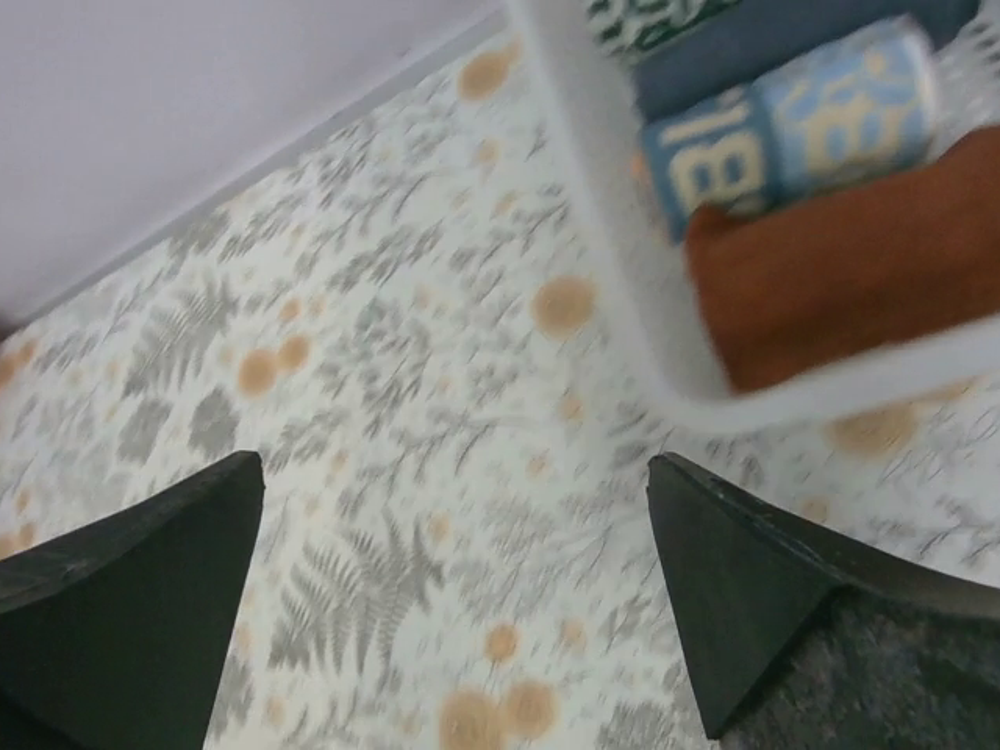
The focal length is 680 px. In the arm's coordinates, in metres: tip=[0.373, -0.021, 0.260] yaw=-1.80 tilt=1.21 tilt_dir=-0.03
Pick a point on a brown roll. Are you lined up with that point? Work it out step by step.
Brown roll: pixel (905, 257)
Where the gripper would land, going straight down: (685, 527)
Offset right in the image ≈ 0.114 m
Offset up in the image ≈ 0.103 m
Image right, in the arm's axes = (cos(yaw), sin(yaw)) = (cos(-1.80), sin(-1.80)) = (-0.227, -0.974)
Image up, in the arm's axes = (-sin(yaw), cos(yaw)) = (0.974, -0.227)
Move = offset right * image right + offset up * image up = 0.114 * (-0.227, -0.974) + 0.103 * (0.974, -0.227) = (0.074, -0.134) m
Target = tip + move = (0.373, -0.021) + (0.074, -0.134) = (0.447, -0.155) m
Distance to move = sqrt(0.074^2 + (-0.134)^2) = 0.153 m
Lined up (within 0.02 m)? 0.153 >= 0.02, so no
